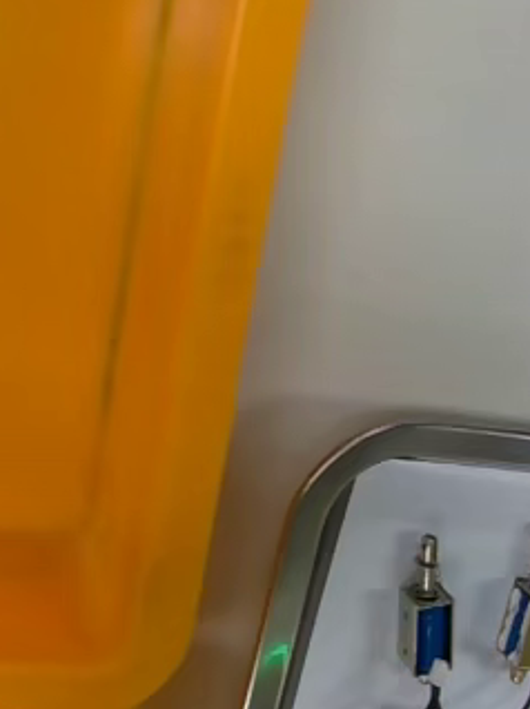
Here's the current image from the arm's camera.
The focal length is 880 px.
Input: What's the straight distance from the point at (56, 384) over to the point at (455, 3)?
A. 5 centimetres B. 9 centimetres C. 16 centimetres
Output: C.
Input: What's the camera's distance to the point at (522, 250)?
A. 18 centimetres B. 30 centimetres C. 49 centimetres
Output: B.
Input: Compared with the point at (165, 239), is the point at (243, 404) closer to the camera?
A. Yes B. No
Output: B.
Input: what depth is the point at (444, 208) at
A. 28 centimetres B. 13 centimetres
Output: A.
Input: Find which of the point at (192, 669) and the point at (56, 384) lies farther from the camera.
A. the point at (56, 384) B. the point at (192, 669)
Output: B.
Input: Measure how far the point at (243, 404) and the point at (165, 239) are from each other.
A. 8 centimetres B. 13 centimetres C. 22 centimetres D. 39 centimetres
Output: A.
